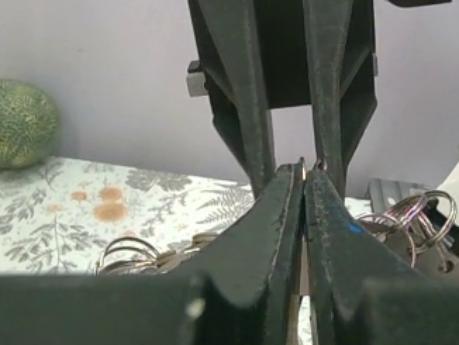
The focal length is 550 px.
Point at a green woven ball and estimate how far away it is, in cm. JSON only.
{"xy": [7, 121], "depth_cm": 68.7}
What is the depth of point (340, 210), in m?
0.108
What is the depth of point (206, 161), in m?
0.838
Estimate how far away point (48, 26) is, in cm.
75.7
